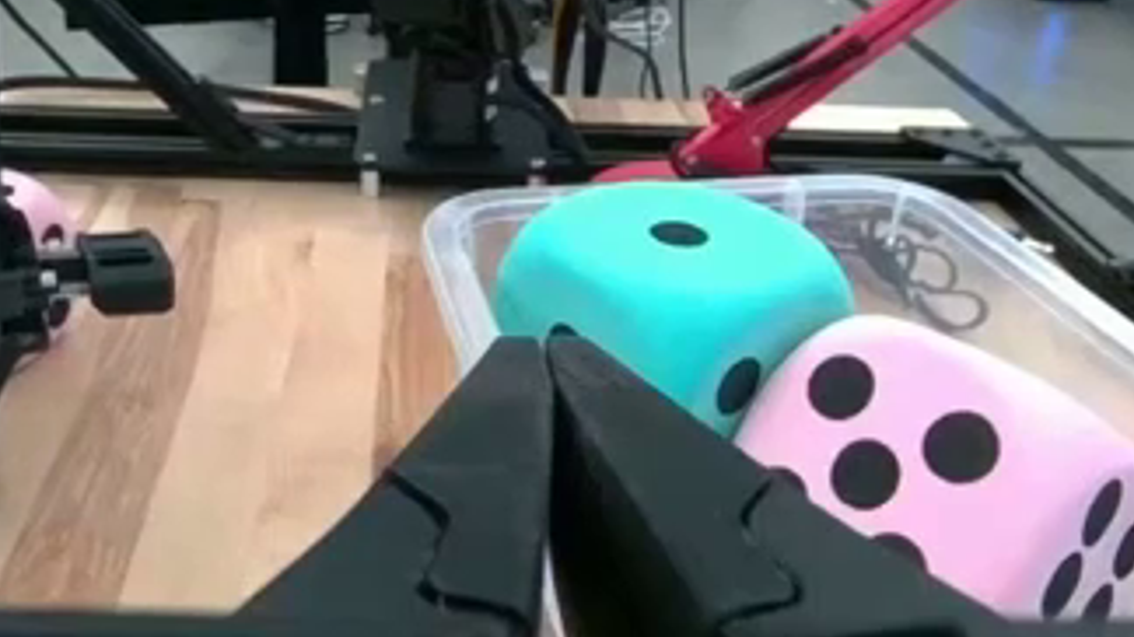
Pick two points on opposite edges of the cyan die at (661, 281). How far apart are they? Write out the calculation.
Physical size ≈ 8.2 cm
Edge pixels: (528, 222), (800, 344)
Apparent size = √((800 - 528)² + (344 - 222)²) = 298 px
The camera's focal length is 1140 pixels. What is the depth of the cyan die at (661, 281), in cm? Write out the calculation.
Depth = focal length × physical size / apparent size = 1140 × 8.2 / 298 = 31.4 cm
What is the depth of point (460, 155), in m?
0.743
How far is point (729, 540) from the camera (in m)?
0.066
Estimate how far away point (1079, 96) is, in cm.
351.2
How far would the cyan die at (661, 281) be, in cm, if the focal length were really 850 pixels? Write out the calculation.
Depth = focal length × physical size / apparent size = 850 × 8.2 / 298 = 23.4 cm
